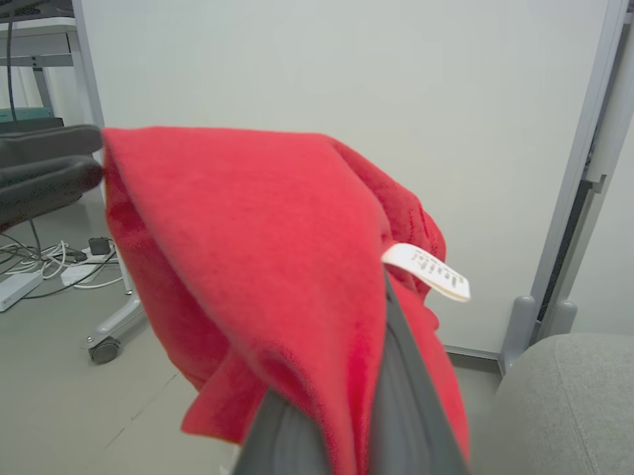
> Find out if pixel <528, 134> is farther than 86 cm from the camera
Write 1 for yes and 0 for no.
0
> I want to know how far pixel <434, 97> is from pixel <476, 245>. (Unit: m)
0.292 m
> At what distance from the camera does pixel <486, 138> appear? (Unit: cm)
53.1 cm
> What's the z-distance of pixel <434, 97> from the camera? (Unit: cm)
53.3 cm
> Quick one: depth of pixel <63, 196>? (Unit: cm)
13.4 cm
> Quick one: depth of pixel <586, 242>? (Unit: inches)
21.3 in
